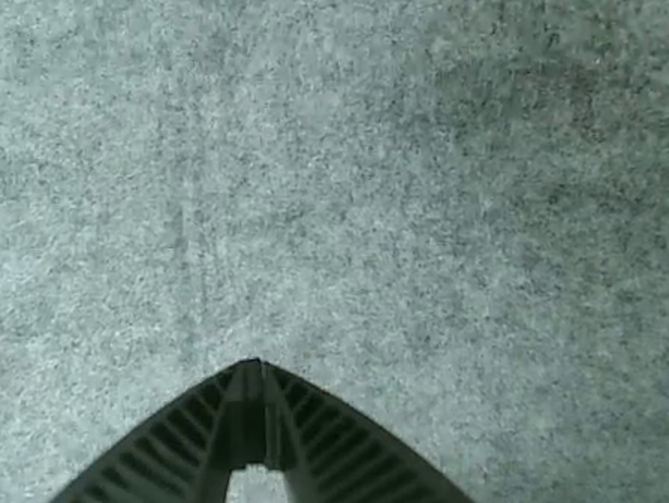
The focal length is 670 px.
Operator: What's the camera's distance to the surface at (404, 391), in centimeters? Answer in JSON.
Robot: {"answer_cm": 24.8}
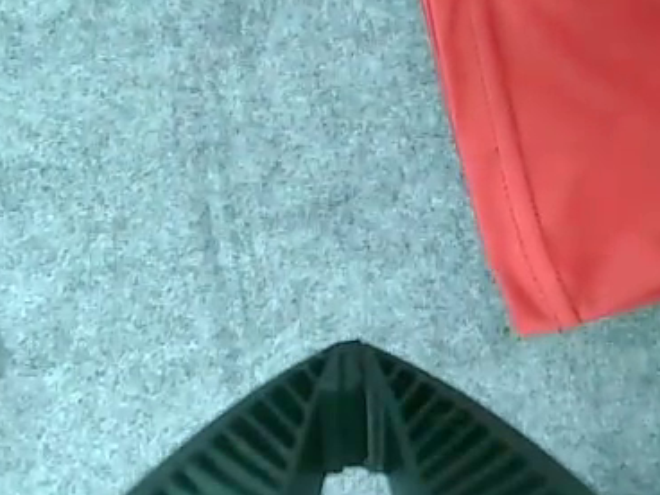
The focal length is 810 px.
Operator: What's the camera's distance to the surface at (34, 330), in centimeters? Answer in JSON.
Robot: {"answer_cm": 27.4}
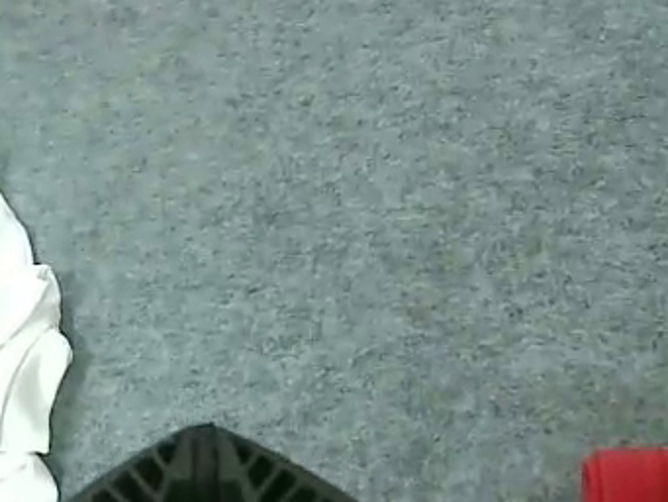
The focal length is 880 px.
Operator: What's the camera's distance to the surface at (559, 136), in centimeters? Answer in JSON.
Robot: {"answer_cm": 36.5}
